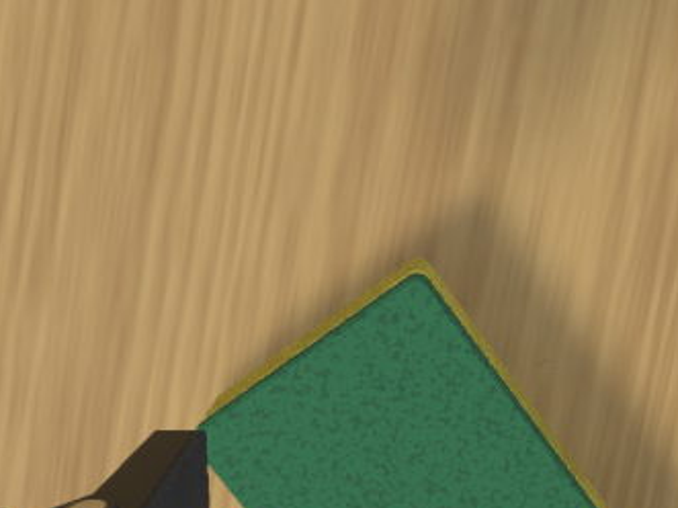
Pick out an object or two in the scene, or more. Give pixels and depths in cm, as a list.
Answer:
- sponge (429, 496): 21.6 cm

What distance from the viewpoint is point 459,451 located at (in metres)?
0.213

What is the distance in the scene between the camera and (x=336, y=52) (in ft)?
0.727

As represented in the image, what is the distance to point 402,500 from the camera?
217 mm

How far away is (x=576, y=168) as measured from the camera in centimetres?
22.1

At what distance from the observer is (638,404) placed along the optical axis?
0.762 feet

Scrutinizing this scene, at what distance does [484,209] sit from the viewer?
0.226m

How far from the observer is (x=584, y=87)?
0.217 metres

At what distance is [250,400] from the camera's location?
21.6 centimetres
